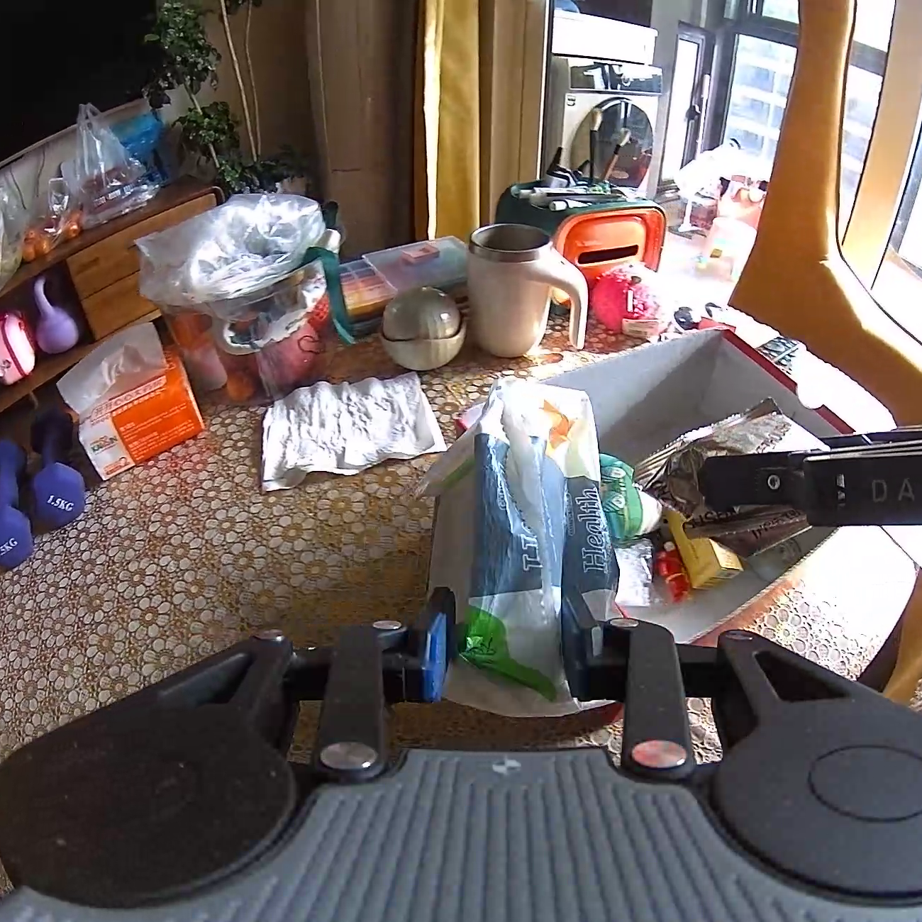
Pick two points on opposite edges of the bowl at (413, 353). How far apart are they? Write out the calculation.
Physical span ≈ 7.9 cm
Edges: (388, 354), (462, 343)
Span in the image = √((462 − 388)² + (354 − 343)²) = 75 px
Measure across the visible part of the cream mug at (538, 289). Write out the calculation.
Physical span ≈ 12.5 cm
Edges: (468, 292), (586, 287)
Span in the image = √((586 − 468)² + (292 − 287)²) = 118 px
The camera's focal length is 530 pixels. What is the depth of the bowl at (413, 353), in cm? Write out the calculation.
Distance from the camera = focal length × physical span / span in the image = 530 × 7.9 / 75 = 55.8 cm
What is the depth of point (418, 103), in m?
1.257
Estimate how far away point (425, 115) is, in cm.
126.5
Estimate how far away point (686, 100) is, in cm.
206.8
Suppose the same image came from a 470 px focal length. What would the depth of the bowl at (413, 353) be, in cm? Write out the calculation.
Distance from the camera = focal length × physical span / span in the image = 470 × 7.9 / 75 = 49.5 cm
